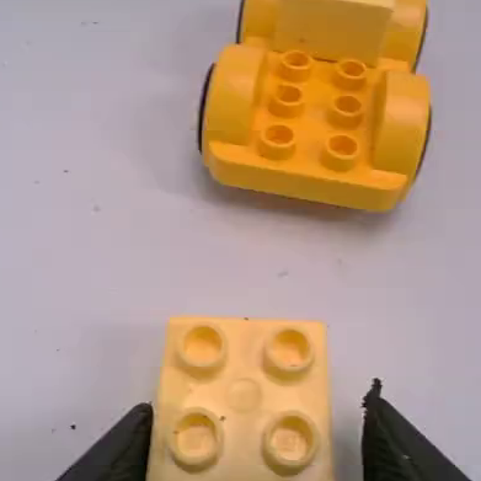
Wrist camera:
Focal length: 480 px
To push the wheeled yellow vehicle away from the yellow block at (241,445), should I put my hand on the left or right side of the wheeled yellow vehicle, as seen from the camera? left
Does the right side of the frame lie nearer to the wheeled yellow vehicle than the left side does? yes
If an ultrasonic sensor beside the lens pinged both, which echo would return last: the wheeled yellow vehicle or the yellow block at (241,445)? the wheeled yellow vehicle
In a depth visualization where nearer surfaces are drawn brighter, which would appear darker, the yellow block at (241,445) or the wheeled yellow vehicle? the wheeled yellow vehicle
